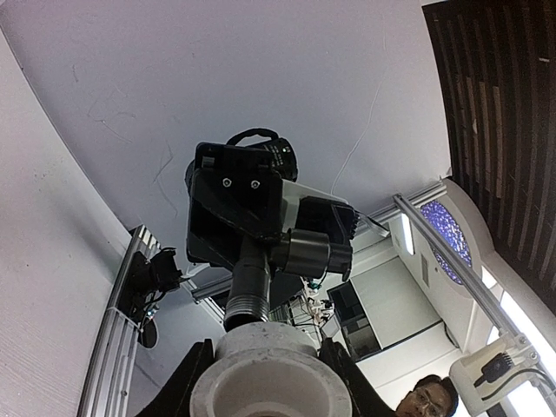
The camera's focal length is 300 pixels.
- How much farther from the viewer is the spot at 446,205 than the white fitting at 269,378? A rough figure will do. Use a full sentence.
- From the viewpoint, the spot at 446,205 is farther than the white fitting at 269,378 by approximately 256 cm.
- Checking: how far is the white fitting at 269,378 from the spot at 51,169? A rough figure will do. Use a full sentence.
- The segment joining the white fitting at 269,378 and the spot at 51,169 has a length of 68 cm.
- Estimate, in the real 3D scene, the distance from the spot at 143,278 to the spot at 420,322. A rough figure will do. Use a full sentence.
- Measured in 3D, the distance from the spot at 143,278 to the spot at 420,322 is 551 cm.
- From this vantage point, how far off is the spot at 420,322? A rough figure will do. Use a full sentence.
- Looking through the camera, the spot at 420,322 is about 471 cm away.
